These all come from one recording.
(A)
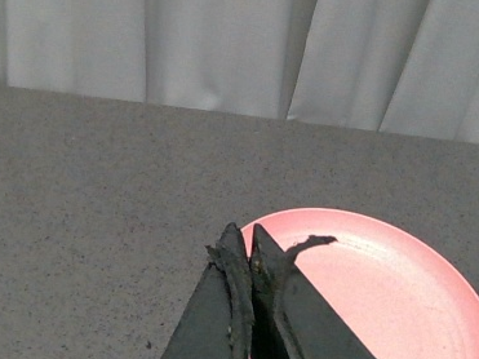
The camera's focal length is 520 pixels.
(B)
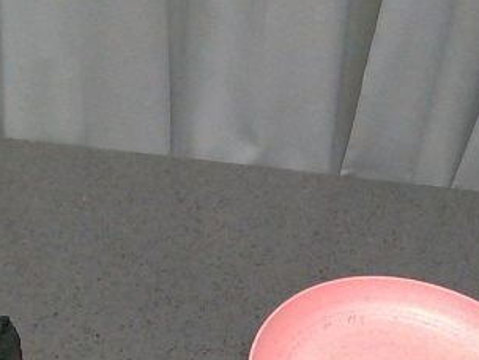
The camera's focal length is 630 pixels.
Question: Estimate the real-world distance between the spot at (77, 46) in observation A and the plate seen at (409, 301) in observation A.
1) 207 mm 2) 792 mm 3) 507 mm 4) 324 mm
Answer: 3

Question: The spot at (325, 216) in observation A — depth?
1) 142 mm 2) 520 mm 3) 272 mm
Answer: 2

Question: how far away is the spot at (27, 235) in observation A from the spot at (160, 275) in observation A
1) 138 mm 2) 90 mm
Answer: 1

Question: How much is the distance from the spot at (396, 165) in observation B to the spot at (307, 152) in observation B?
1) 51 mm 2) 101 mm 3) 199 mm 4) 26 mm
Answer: 2

